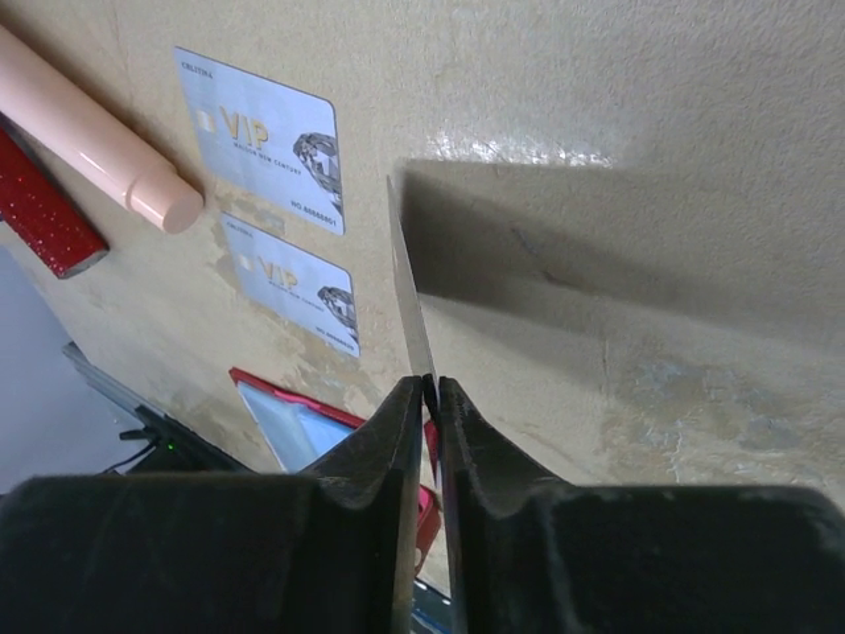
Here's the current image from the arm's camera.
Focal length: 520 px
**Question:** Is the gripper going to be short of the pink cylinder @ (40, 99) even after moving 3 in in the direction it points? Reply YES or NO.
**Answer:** YES.

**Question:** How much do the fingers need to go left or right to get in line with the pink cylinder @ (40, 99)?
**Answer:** Something like 7 in left.

